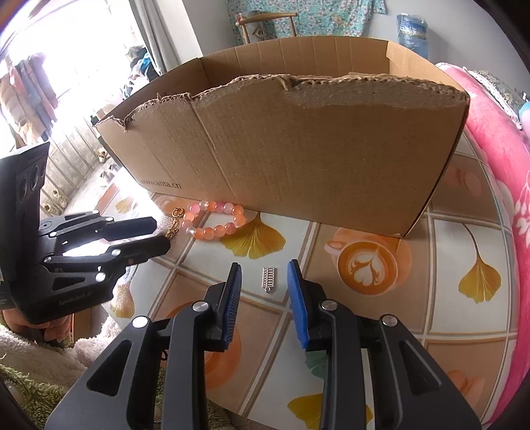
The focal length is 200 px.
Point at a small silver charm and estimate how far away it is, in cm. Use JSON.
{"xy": [268, 279], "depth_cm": 13.7}
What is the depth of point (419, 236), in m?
0.124
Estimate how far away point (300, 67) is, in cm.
22.9
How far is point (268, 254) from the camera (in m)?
0.149
